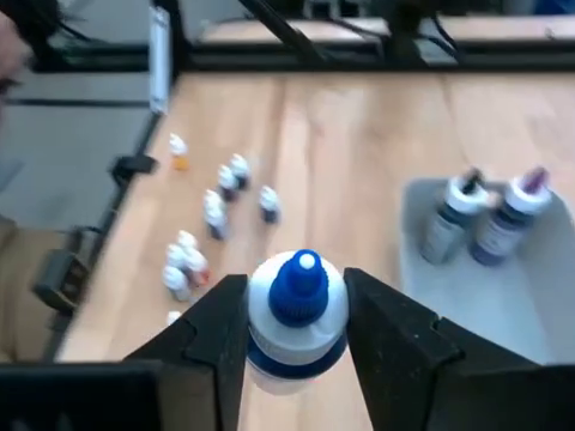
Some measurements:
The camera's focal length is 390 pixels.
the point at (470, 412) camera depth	52 millimetres.
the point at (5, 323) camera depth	616 millimetres.
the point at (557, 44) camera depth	643 millimetres.
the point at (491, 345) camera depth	65 millimetres.
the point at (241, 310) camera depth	84 millimetres.
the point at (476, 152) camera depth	517 millimetres.
